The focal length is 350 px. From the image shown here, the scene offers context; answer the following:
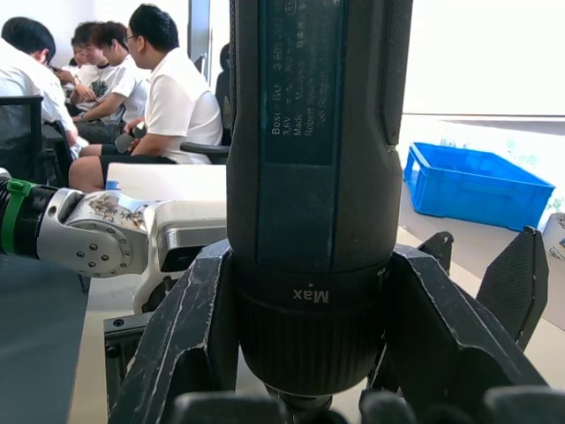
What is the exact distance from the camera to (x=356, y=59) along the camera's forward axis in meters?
0.062

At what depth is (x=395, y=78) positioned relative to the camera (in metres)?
0.066

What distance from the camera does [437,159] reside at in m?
0.778

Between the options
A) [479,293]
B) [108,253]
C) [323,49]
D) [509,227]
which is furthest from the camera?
[509,227]

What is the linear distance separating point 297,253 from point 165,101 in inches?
55.42

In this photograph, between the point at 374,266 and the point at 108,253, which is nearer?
the point at 374,266

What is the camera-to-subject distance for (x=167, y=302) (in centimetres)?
6.6

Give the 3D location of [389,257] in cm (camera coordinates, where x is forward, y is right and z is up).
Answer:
(7.7, 2.4, -1.1)

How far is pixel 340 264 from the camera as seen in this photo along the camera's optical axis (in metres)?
0.069

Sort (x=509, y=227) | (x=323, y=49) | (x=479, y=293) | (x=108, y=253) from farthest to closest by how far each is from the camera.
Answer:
1. (x=509, y=227)
2. (x=108, y=253)
3. (x=479, y=293)
4. (x=323, y=49)

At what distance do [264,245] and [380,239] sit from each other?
24 millimetres

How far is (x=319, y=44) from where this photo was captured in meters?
0.061

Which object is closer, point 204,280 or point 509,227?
point 204,280

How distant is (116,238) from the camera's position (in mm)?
268

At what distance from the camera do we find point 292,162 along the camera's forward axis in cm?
6.6

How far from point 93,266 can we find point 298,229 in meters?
0.262

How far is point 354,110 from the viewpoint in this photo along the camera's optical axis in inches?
2.50

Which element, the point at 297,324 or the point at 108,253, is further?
the point at 108,253

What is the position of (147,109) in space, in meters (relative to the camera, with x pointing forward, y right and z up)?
(1.408, -0.551, 0.403)

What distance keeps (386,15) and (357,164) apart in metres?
0.028

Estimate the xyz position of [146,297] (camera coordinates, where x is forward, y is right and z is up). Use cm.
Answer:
(23.8, -9.5, -6.1)

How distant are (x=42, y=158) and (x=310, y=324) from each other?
1481 mm
